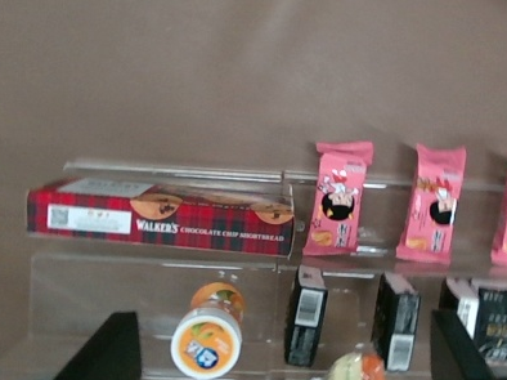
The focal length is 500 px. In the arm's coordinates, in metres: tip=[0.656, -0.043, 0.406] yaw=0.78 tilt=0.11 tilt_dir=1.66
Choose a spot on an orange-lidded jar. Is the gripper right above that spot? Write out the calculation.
Orange-lidded jar: at (206, 338)
Going straight down, the gripper lands at: (290, 176)
Offset right in the picture: about -0.069 m
Offset up in the picture: about -0.109 m
Picture right, in the arm's axes = (cos(yaw), sin(yaw)) = (cos(0.78), sin(0.78)) = (0.711, 0.703)
Picture up, in the arm's axes = (-sin(yaw), cos(yaw)) = (-0.703, 0.711)
Move = offset right * picture right + offset up * picture up = -0.069 * (0.711, 0.703) + (-0.109) * (-0.703, 0.711) = (0.028, -0.126) m
New position = tip + move = (0.656, -0.043) + (0.028, -0.126) = (0.684, -0.169) m
Length of the move = sqrt(0.028^2 + (-0.126)^2) = 0.129 m
Lined up (within 0.02 m)? 0.129 >= 0.02, so no
